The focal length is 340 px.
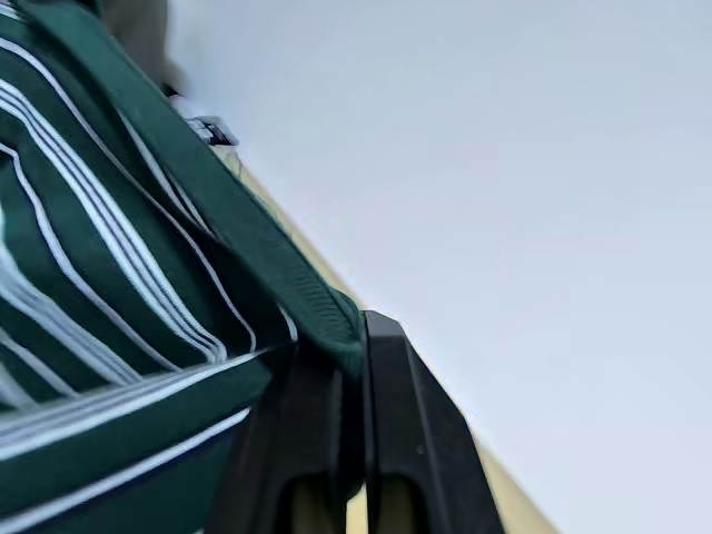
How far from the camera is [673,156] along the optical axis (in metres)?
0.47

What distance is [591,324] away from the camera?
538mm

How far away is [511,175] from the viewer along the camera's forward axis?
588 millimetres

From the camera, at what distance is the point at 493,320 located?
2.023 ft

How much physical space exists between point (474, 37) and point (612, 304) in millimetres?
518

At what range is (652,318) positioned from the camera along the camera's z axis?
19.60 inches

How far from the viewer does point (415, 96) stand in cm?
67.3

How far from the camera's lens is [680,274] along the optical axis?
47.8 cm

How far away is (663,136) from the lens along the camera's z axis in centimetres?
47.9

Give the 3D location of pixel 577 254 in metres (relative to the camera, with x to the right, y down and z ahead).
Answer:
(0.353, -0.054, 0.542)

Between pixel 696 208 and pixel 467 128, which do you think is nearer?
pixel 696 208

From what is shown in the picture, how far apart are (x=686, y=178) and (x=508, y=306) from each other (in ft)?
0.98

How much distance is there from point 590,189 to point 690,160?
0.12 metres

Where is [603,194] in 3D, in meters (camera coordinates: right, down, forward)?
(0.379, -0.144, 0.521)

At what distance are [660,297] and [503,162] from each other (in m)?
0.32

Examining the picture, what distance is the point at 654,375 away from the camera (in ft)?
1.64

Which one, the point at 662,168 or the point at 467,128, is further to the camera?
the point at 467,128

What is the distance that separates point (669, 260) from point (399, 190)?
0.45m

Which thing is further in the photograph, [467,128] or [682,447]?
[467,128]

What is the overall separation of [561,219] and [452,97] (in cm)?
30.2

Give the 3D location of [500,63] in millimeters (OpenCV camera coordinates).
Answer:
(248, -390, 588)
